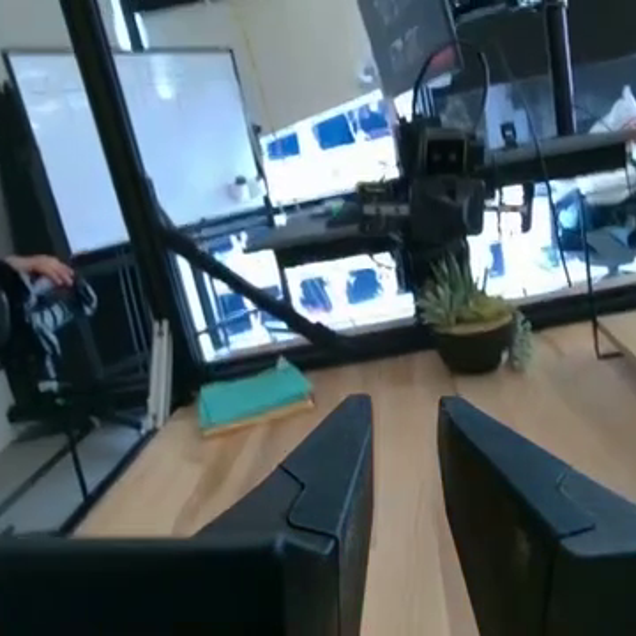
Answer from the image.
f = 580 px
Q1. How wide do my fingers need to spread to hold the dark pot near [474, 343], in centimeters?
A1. Approx. 7.9cm

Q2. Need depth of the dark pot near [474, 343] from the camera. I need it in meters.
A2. Approx. 0.636m

